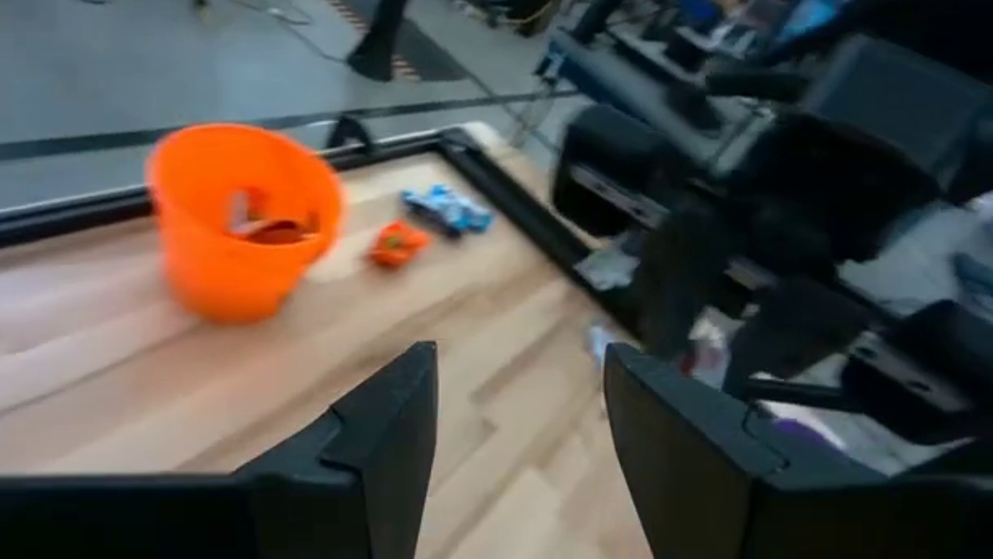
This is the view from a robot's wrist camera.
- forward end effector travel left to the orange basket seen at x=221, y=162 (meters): 0.363
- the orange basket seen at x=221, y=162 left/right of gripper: left
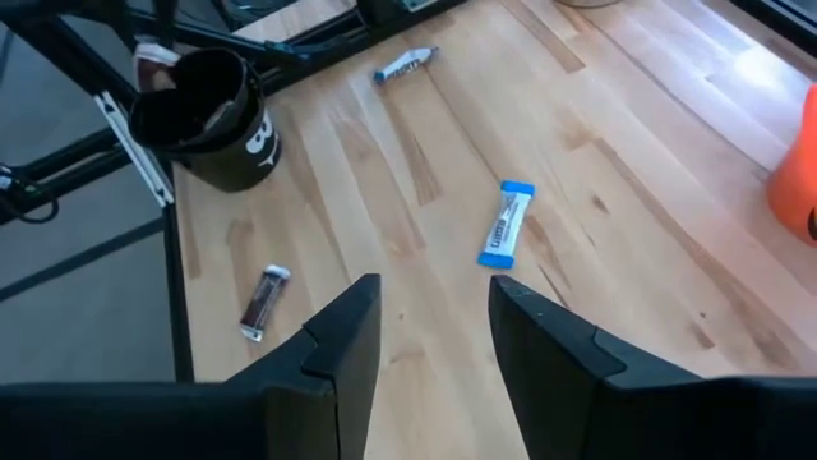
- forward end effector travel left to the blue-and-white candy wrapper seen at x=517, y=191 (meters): 0.314
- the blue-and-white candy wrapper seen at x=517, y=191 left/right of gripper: right
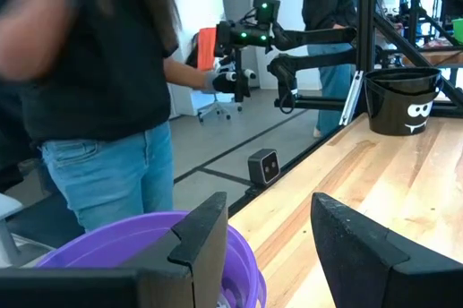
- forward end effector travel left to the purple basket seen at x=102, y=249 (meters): 0.080
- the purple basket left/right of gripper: left
